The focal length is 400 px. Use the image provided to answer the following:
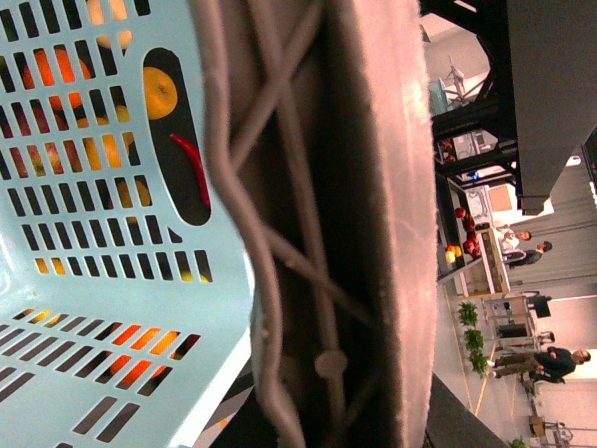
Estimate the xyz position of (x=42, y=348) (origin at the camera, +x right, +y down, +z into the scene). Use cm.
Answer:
(-16.8, 8.2, 25.7)

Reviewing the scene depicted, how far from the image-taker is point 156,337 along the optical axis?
0.257 meters

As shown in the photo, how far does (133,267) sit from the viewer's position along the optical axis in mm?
278

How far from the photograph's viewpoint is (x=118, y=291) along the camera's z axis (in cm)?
28.7

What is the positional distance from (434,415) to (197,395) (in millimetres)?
167

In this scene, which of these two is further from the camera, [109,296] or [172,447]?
[109,296]

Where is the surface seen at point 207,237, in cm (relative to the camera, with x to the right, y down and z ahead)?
(-5.8, 0.9, 25.7)

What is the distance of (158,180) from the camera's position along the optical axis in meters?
0.251

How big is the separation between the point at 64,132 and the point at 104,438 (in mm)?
185

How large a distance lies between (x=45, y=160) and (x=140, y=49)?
10.7 cm

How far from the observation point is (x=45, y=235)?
291mm

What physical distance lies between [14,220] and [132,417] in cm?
18.4

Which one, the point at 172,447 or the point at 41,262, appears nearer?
the point at 172,447

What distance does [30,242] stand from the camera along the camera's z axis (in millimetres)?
295

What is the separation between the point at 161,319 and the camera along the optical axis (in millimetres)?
269

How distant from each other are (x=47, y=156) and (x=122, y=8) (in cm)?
11.0

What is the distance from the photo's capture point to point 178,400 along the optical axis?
207 millimetres

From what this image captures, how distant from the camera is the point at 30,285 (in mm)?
305

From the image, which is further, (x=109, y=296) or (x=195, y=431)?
(x=109, y=296)

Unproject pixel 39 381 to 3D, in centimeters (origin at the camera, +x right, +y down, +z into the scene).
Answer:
(-15.4, 9.3, 23.2)

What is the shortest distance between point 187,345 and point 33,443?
90mm
